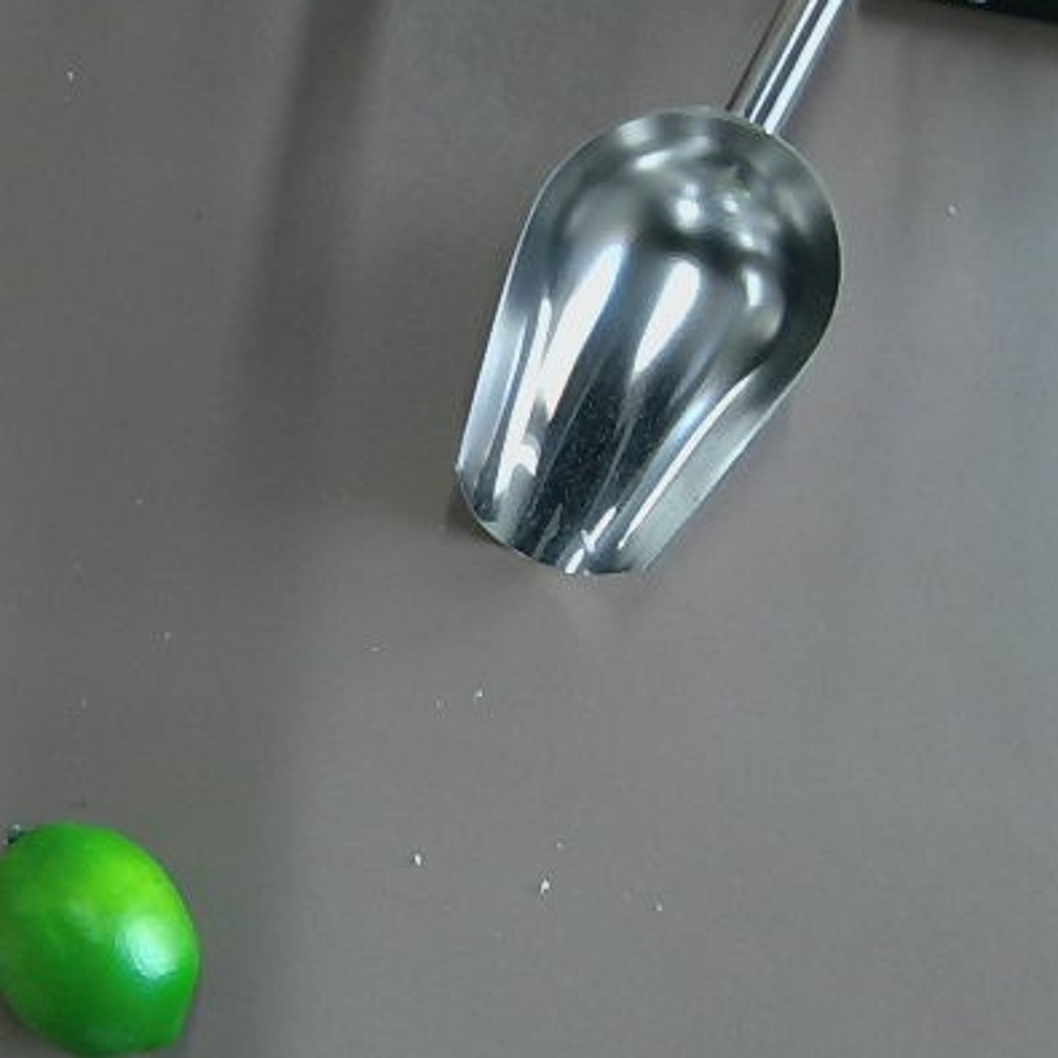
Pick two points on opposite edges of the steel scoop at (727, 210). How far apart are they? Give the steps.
Real size ≈ 8.5 cm
Edges: (589, 142), (838, 266)
Size in pixels = sqrt((838 - 589)^2 + (266 - 142)^2) = 278 px
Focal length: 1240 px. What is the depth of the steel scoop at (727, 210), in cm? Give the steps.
Depth = focal length * real size / size in pixels = 1240 * 8.5 / 278 = 37.9 cm
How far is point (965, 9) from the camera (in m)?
0.426
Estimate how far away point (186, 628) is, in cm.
39.6
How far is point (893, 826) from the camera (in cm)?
39.4
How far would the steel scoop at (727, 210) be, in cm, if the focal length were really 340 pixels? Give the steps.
Depth = focal length * real size / size in pixels = 340 * 8.5 / 278 = 10.4 cm
